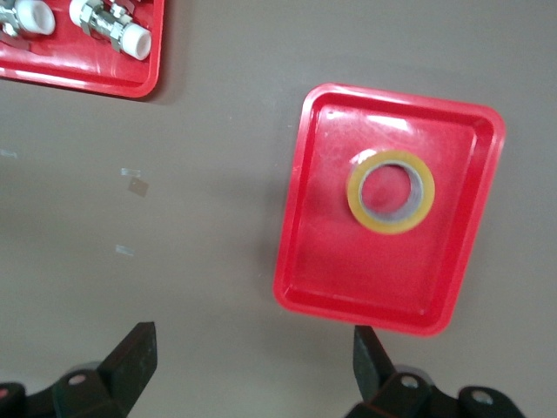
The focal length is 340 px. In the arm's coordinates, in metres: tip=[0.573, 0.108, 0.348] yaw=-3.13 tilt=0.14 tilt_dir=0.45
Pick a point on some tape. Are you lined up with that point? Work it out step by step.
Tape: pixel (411, 213)
Spot straight below the gripper: (299, 211)
Gap right in the image ≈ 0.156 m
Gap up in the image ≈ -0.001 m
Image right, in the arm's axes = (cos(yaw), sin(yaw)) = (cos(-3.13), sin(-3.13)) = (-1.000, -0.012)
Image up, in the arm's axes = (-sin(yaw), cos(yaw)) = (0.012, -1.000)
Move = gap right × image right + gap up × image up = 0.156 × (-1.000, -0.012) + (-0.001) × (0.012, -1.000) = (-0.156, -0.001) m
Target = tip + move = (0.573, 0.108) + (-0.156, -0.001) = (0.417, 0.107) m
Distance to move = √((-0.156)² + (-0.001)²) = 0.156 m
Lined up (within 0.02 m)? 0.156 ≥ 0.02, so no
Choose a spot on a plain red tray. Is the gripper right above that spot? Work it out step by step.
Plain red tray: pixel (341, 270)
Spot straight below the gripper: (299, 211)
Gap right in the image ≈ 0.064 m
Gap up in the image ≈ -0.097 m
Image right, in the arm's axes = (cos(yaw), sin(yaw)) = (cos(-3.13), sin(-3.13)) = (-1.000, -0.012)
Image up, in the arm's axes = (-sin(yaw), cos(yaw)) = (0.012, -1.000)
Move = gap right × image right + gap up × image up = 0.064 × (-1.000, -0.012) + (-0.097) × (0.012, -1.000) = (-0.065, 0.096) m
Target = tip + move = (0.573, 0.108) + (-0.065, 0.096) = (0.508, 0.204) m
Distance to move = √((-0.065)² + 0.096²) = 0.116 m
Lined up (within 0.02 m)? 0.116 ≥ 0.02, so no
